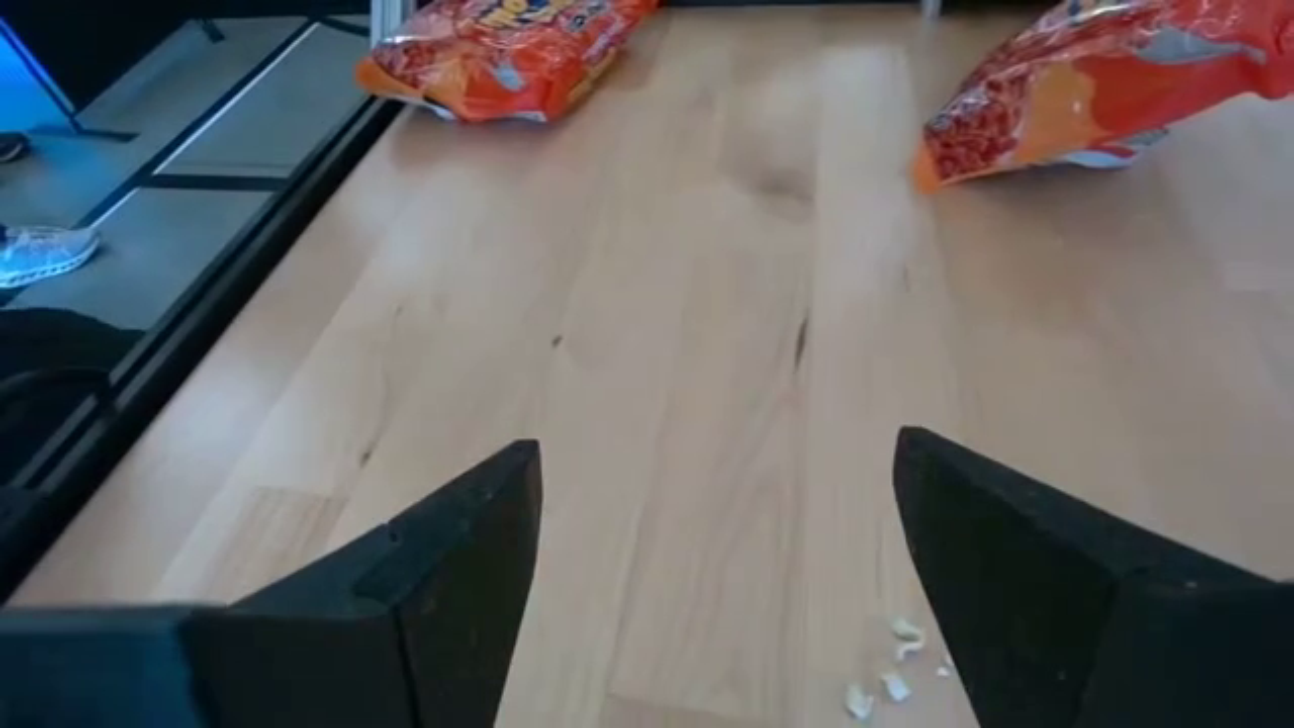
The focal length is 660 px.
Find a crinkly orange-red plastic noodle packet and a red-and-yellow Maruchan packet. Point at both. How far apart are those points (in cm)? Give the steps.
Crinkly orange-red plastic noodle packet: pixel (1125, 63), depth ≈ 22.0 cm
Red-and-yellow Maruchan packet: pixel (488, 59), depth ≈ 32.3 cm
Offset across the image ≈ 24.5 cm
Depth offset = 32.3 - 22.0 = 10.3 cm
Distance = √(offset across the image² + depth offset²) = √(24.5² + 10.3²) = 26.6 cm
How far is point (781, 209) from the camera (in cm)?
27.7
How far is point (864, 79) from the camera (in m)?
0.34
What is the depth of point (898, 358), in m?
0.22
